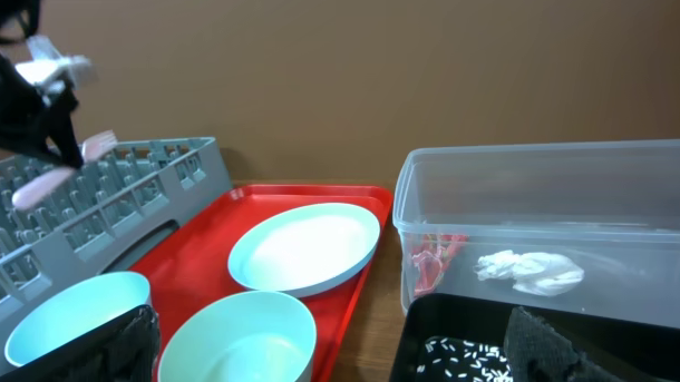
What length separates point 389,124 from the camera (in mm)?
576

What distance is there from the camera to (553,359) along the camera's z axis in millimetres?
76

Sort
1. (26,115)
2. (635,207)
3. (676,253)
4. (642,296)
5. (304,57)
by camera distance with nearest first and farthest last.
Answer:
(676,253) → (642,296) → (26,115) → (635,207) → (304,57)

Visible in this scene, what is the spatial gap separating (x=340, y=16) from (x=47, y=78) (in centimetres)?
37.0

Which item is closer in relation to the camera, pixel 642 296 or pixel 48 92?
pixel 642 296

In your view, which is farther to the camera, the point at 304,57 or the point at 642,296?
the point at 304,57

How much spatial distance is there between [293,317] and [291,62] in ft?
1.354

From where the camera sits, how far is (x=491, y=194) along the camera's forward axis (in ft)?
1.433

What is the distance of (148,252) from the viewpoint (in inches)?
19.02

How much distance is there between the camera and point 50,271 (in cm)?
36.8

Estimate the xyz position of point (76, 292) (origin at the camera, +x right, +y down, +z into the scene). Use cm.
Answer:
(-27.4, 10.6, 36.7)

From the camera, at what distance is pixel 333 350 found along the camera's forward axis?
11.98 inches

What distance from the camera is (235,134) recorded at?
2.172 ft

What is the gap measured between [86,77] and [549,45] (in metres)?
0.577

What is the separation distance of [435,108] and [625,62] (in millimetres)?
238

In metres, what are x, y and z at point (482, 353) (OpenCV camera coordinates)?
(0.115, 0.131, 0.293)

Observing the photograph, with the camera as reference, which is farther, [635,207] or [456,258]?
[635,207]

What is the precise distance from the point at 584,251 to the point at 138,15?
718 mm

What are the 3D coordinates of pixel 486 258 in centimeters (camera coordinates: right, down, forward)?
(13.2, 6.1, 32.8)

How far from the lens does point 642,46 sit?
0.449 meters

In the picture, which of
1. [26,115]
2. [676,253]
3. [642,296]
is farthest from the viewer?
[26,115]

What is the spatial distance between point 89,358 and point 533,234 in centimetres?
28.1

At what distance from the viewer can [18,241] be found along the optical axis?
57.7 centimetres
